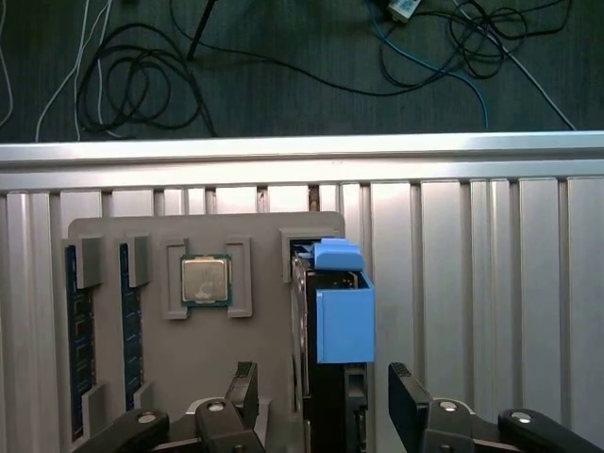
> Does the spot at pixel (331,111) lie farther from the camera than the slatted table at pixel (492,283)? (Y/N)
Y
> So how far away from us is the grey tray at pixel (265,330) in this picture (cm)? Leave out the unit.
28.1
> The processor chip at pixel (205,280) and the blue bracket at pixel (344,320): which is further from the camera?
processor chip
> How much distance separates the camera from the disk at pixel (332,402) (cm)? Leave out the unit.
13.5
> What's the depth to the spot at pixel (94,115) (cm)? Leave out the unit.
111.7
